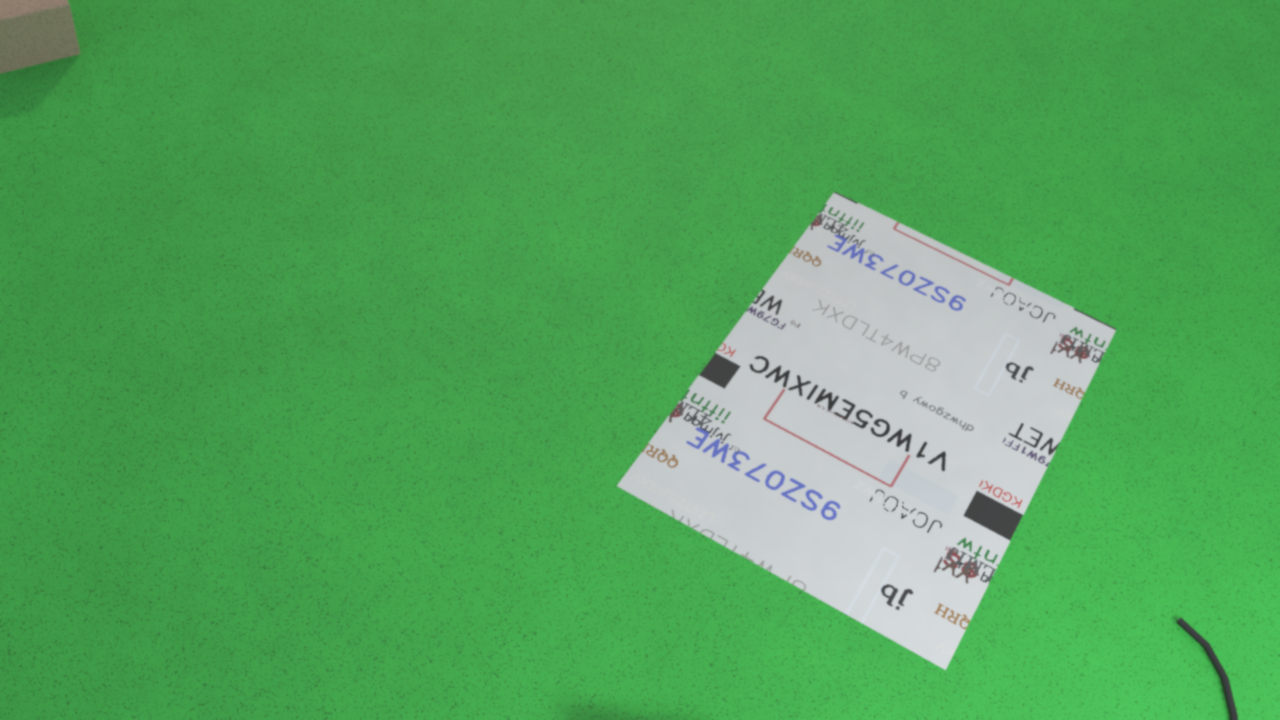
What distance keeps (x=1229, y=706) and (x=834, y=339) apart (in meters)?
0.315

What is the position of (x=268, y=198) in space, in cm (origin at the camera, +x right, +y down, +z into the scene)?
(-24.1, -10.5, 97.5)

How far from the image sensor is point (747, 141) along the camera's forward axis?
1.064 meters

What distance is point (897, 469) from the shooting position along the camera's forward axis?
0.900 metres

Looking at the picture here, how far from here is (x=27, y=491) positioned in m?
0.820

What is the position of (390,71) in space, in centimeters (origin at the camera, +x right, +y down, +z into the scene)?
(-17.7, -20.4, 106.4)

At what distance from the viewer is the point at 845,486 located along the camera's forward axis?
0.888m

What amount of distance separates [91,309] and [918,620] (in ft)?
1.704

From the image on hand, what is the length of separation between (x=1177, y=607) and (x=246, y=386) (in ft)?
1.820

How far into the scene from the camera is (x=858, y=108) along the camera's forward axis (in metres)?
1.100

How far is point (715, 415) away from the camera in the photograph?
0.909 metres

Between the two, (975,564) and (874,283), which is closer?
(975,564)

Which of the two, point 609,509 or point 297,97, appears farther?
point 297,97

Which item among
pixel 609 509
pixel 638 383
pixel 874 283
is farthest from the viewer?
pixel 874 283

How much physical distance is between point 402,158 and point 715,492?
0.325m

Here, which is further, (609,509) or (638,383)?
(638,383)

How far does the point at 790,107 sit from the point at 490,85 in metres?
0.217

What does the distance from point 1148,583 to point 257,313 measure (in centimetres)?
55.3

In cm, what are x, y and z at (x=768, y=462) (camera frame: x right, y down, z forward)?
(7.6, 6.1, 89.2)

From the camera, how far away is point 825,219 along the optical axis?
40.33 inches

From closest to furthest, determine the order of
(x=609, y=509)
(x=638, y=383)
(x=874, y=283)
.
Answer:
(x=609, y=509) < (x=638, y=383) < (x=874, y=283)

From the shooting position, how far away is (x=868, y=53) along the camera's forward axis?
114.1 cm

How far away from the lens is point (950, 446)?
91.6cm
